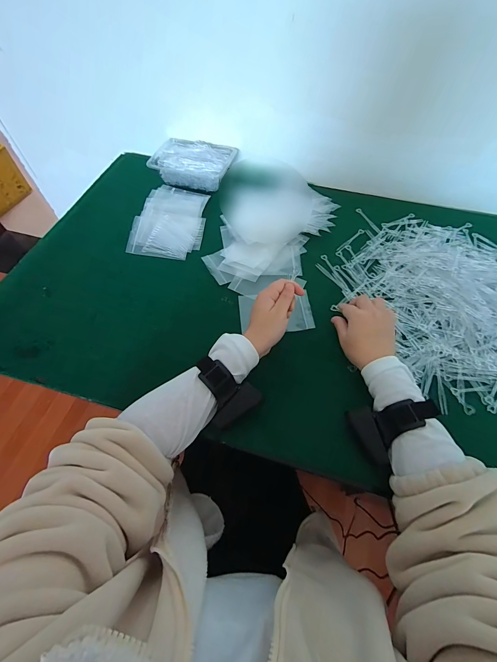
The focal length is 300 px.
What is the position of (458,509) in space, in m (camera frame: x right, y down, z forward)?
(0.202, 0.172, 0.284)

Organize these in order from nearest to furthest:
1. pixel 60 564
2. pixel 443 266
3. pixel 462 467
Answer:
pixel 60 564
pixel 462 467
pixel 443 266

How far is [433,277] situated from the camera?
1.705 feet

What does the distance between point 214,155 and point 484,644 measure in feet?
2.614

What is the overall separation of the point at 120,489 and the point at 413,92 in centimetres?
99.9

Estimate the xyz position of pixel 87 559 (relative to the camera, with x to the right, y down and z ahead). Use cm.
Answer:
(-12.9, 18.4, 23.7)

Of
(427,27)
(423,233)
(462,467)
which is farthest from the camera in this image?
(427,27)

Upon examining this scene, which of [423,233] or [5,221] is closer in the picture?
[423,233]

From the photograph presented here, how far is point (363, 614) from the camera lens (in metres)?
0.262

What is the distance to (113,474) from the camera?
0.946 feet

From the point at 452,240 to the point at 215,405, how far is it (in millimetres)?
552

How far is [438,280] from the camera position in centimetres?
51.5

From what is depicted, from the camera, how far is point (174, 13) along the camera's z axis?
69.8 cm

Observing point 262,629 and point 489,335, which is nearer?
point 262,629

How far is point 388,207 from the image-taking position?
2.196 feet

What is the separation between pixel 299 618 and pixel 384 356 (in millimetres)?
291

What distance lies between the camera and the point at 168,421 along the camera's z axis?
371mm

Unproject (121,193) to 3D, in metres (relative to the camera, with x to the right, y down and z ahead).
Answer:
(-0.307, -0.334, 0.716)

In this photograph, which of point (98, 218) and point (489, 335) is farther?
point (98, 218)

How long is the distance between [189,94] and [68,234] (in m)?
0.580

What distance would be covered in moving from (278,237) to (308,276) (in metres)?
0.108

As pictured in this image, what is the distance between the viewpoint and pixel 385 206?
26.42 inches

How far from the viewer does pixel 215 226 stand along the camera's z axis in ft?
1.990
